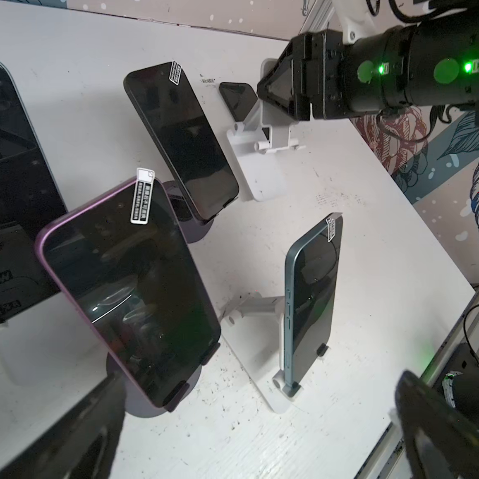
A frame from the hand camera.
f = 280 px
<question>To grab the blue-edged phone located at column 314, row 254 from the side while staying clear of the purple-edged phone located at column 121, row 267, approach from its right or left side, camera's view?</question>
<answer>right</answer>
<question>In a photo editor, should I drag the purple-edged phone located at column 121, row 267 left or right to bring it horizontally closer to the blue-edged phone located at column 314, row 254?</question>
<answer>right</answer>
